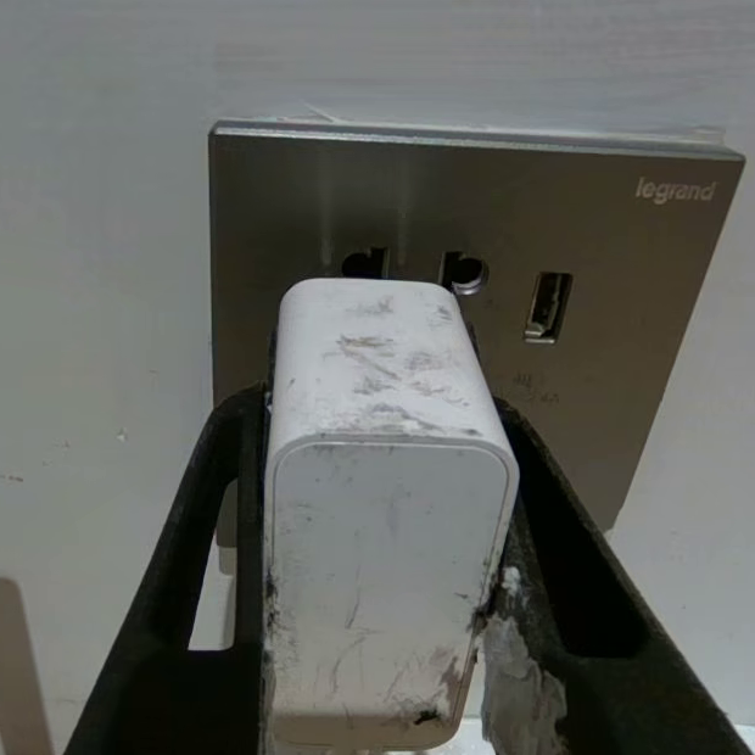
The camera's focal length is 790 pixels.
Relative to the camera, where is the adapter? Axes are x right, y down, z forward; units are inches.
(0.4, 0.3, 3.9)
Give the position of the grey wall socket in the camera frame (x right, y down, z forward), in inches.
(2.1, -0.6, 5.8)
